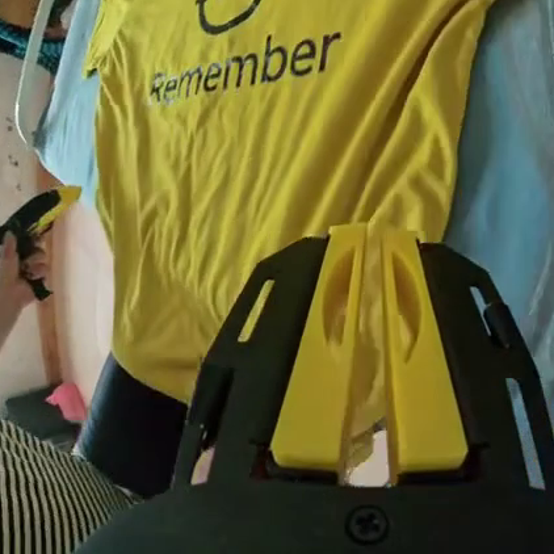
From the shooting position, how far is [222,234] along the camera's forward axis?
1.242 feet

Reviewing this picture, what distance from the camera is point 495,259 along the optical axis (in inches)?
7.92

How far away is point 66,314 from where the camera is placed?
10.128 ft

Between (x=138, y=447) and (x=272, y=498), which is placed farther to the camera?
(x=138, y=447)

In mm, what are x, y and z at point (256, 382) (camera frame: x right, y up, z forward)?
(-5, -22, 75)

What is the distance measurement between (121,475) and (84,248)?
2.445 meters

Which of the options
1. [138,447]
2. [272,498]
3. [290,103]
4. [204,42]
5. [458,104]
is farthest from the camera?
[138,447]

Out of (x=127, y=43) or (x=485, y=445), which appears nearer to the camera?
(x=485, y=445)

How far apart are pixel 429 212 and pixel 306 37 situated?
0.646ft

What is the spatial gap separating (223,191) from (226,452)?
334 mm

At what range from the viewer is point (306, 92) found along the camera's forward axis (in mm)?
289

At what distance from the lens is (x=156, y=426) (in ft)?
1.595

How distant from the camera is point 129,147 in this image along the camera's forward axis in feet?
1.695

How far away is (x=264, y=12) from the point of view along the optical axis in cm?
31.4

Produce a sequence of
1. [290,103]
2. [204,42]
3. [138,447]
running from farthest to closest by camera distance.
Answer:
[138,447] > [204,42] > [290,103]

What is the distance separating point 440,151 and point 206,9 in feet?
1.153

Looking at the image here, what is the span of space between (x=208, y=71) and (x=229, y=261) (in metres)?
0.215

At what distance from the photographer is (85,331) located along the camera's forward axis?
108.82 inches

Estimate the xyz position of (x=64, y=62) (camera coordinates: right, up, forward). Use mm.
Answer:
(-576, 515, 782)

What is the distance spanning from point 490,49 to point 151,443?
0.584 metres

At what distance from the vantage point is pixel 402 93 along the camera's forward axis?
0.745 ft

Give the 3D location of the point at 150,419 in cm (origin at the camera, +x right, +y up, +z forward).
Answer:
(-18.0, -19.4, 48.6)

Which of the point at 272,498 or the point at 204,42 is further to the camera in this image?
the point at 204,42
